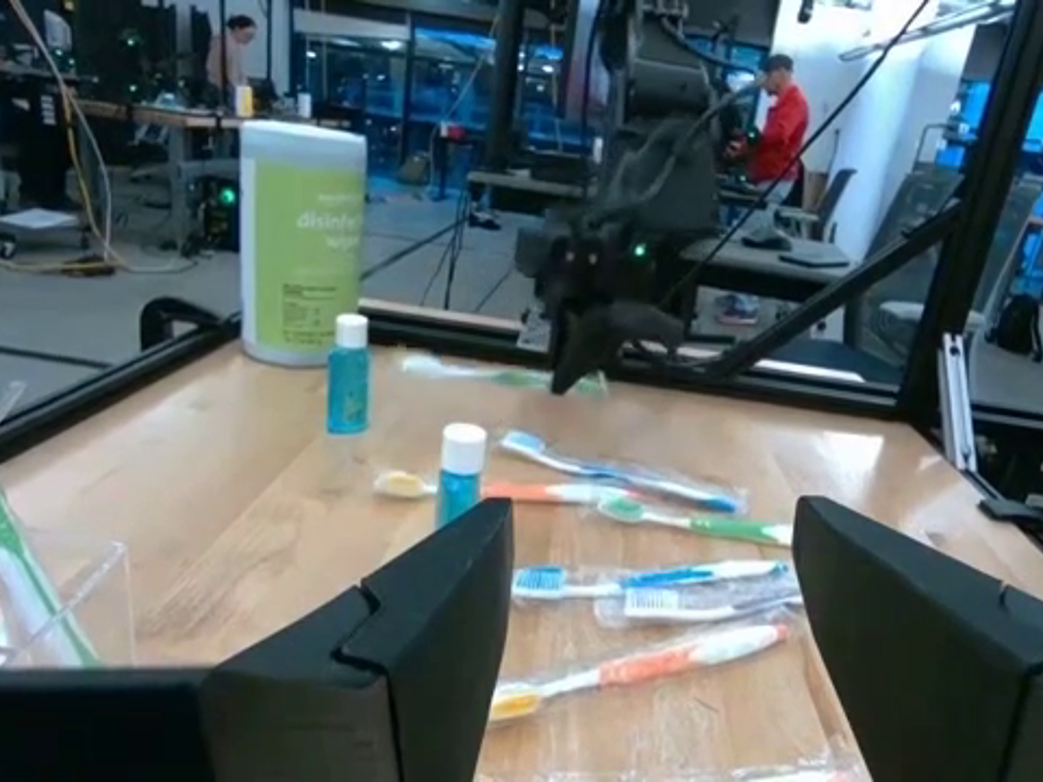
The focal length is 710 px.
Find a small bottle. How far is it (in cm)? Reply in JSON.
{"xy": [350, 361], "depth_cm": 52.8}
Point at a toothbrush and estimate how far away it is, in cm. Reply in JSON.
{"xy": [726, 644], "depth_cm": 36.9}
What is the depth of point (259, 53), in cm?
476.8
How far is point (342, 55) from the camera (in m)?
4.742
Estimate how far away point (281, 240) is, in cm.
61.2
